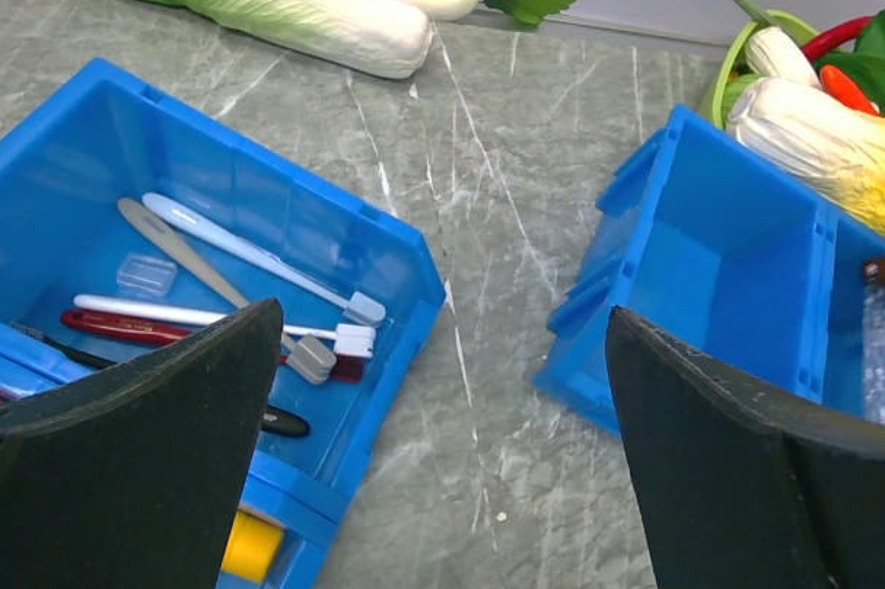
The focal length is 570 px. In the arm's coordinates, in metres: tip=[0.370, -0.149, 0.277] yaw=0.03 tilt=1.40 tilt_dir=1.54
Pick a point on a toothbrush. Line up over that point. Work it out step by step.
Toothbrush: at (360, 308)
Going straight down, the gripper lands at: (319, 461)
Gap right in the picture ≈ 0.012 m
Gap up in the picture ≈ 0.098 m
Picture right, in the arm's axes = (cos(yaw), sin(yaw)) = (cos(0.03), sin(0.03)) = (1.000, 0.030)
Picture up, in the arm's axes = (-sin(yaw), cos(yaw)) = (-0.030, 1.000)
Move = gap right × picture right + gap up × picture up = 0.012 × (1.000, 0.030) + 0.098 × (-0.030, 1.000) = (0.009, 0.098) m
Target = tip + move = (0.370, -0.149) + (0.009, 0.098) = (0.379, -0.051) m
Length of the move = √(0.009² + 0.098²) = 0.098 m
Lined up to begin with (within 0.02 m)? 0.098 ≥ 0.02, so no
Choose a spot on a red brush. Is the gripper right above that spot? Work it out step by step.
Red brush: at (121, 327)
Going straight down, the gripper lands at: (319, 461)
Gap right in the picture ≈ -0.130 m
Gap up in the picture ≈ 0.067 m
Picture right, in the arm's axes = (cos(yaw), sin(yaw)) = (cos(0.03), sin(0.03)) = (1.000, 0.030)
Picture up, in the arm's axes = (-sin(yaw), cos(yaw)) = (-0.030, 1.000)
Move = gap right × picture right + gap up × picture up = -0.130 × (1.000, 0.030) + 0.067 × (-0.030, 1.000) = (-0.132, 0.063) m
Target = tip + move = (0.370, -0.149) + (-0.132, 0.063) = (0.238, -0.086) m
Length of the move = √((-0.132)² + 0.063²) = 0.146 m
Lined up (within 0.02 m)? 0.146 ≥ 0.02, so no
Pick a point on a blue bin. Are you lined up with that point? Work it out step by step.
Blue bin: at (108, 137)
Going straight down, the gripper lands at: (319, 461)
Gap right in the picture ≈ -0.155 m
Gap up in the picture ≈ 0.161 m
Picture right, in the arm's axes = (cos(yaw), sin(yaw)) = (cos(0.03), sin(0.03)) = (1.000, 0.030)
Picture up, in the arm's axes = (-sin(yaw), cos(yaw)) = (-0.030, 1.000)
Move = gap right × picture right + gap up × picture up = -0.155 × (1.000, 0.030) + 0.161 × (-0.030, 1.000) = (-0.160, 0.156) m
Target = tip + move = (0.370, -0.149) + (-0.160, 0.156) = (0.210, 0.007) m
Length of the move = √((-0.160)² + 0.156²) = 0.223 m
Lined up (within 0.02 m)? 0.223 ≥ 0.02, so no
